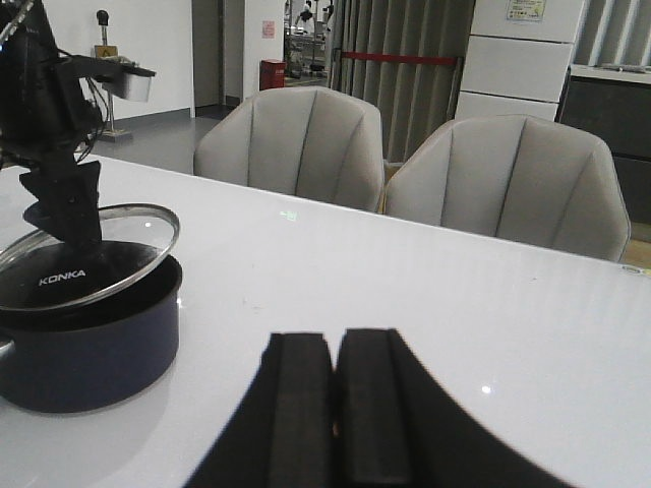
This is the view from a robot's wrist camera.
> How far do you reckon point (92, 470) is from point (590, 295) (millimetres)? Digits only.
639
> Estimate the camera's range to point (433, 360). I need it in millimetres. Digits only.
532
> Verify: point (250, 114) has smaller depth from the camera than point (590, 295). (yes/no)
no
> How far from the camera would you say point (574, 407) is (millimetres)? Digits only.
481
